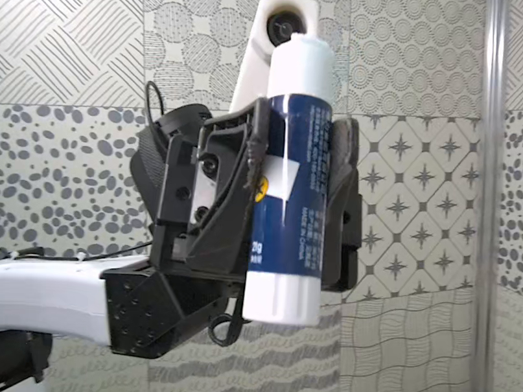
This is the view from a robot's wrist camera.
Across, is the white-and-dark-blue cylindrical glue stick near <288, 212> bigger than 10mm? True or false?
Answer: True.
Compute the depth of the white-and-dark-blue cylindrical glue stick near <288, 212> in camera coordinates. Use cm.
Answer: 14.0cm.
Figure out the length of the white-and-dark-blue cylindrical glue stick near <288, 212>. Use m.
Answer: 0.092m.
